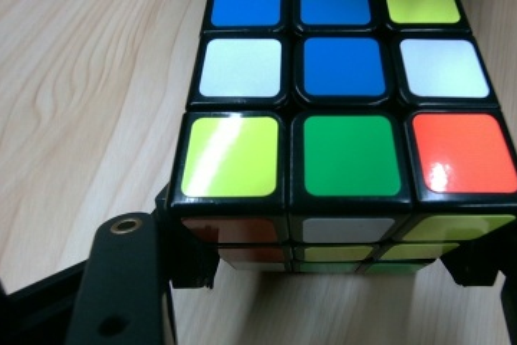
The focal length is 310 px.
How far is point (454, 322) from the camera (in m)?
0.095
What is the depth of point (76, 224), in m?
0.108
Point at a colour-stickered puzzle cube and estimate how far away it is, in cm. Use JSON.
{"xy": [346, 170], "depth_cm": 5.1}
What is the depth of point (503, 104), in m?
0.130
